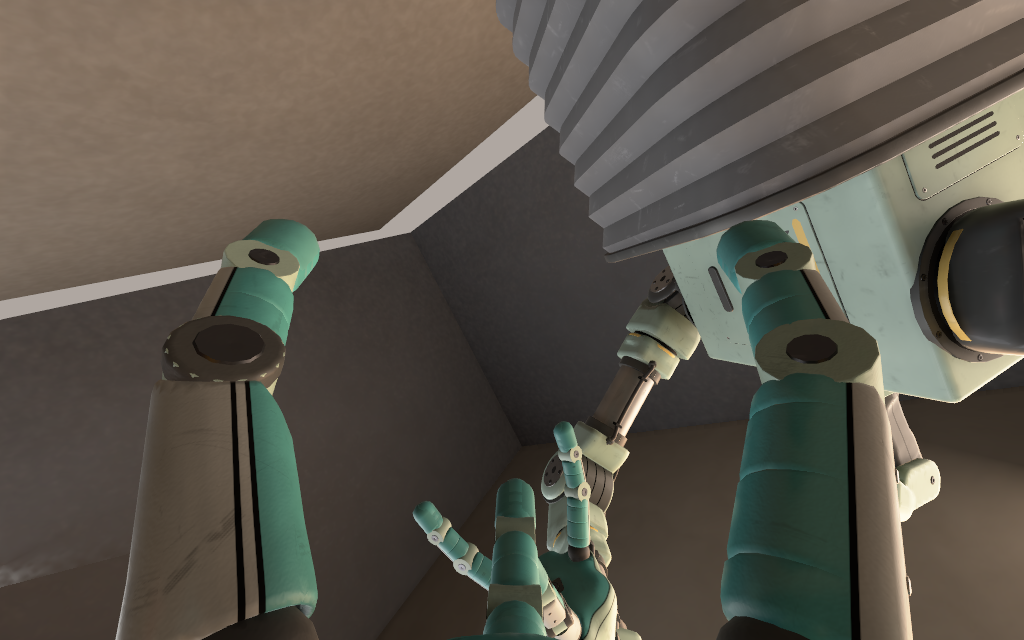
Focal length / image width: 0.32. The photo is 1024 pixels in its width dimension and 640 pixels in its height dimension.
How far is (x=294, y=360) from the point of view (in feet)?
10.197

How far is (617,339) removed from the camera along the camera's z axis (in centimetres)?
367.9

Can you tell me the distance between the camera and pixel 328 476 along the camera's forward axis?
303.4 cm

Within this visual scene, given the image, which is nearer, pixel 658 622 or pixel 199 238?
pixel 658 622

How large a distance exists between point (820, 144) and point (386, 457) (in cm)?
379.7

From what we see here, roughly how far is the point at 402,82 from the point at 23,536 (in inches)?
119.72

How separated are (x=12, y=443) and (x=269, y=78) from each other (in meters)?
2.439

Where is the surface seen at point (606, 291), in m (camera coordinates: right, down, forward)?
(0.933, -0.281, 3.559)

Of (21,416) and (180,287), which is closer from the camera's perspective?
(21,416)

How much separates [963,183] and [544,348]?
12.870ft

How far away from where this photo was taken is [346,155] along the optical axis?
2123 mm

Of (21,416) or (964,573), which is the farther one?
(21,416)

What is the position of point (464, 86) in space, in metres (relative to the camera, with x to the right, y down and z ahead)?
(-0.267, -1.311, 2.025)

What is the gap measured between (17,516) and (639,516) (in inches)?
147.68

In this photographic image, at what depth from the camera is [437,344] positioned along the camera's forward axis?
171.52 inches

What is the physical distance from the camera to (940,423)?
7.842 ft

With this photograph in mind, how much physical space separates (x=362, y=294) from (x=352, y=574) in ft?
8.245

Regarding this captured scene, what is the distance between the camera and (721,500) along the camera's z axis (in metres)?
2.628

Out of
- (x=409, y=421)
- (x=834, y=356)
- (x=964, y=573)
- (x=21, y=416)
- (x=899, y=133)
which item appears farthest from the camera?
(x=409, y=421)

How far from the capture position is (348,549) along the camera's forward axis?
2.981m

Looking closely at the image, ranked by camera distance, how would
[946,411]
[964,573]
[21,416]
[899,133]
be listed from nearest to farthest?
[899,133], [964,573], [21,416], [946,411]

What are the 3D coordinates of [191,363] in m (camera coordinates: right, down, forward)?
(-0.053, 0.007, 0.060)

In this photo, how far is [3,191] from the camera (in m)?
1.271
